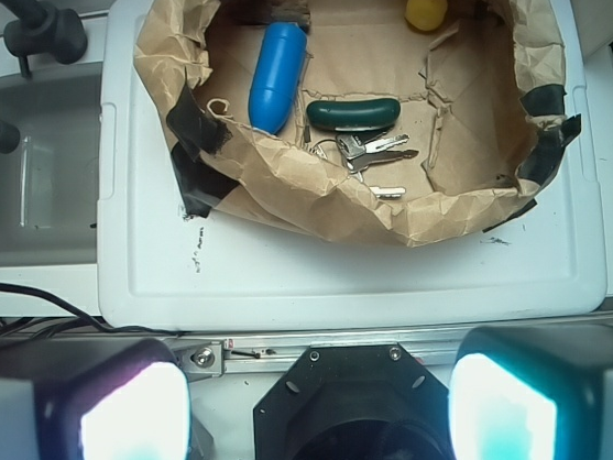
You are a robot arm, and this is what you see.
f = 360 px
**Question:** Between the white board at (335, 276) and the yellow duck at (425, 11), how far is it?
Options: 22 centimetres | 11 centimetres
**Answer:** 22 centimetres

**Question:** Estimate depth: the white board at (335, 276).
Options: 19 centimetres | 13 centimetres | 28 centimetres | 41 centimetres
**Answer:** 28 centimetres

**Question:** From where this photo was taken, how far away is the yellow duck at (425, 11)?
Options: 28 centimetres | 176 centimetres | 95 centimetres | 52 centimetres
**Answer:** 28 centimetres

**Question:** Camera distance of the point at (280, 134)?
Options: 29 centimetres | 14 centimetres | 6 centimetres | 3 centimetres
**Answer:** 29 centimetres

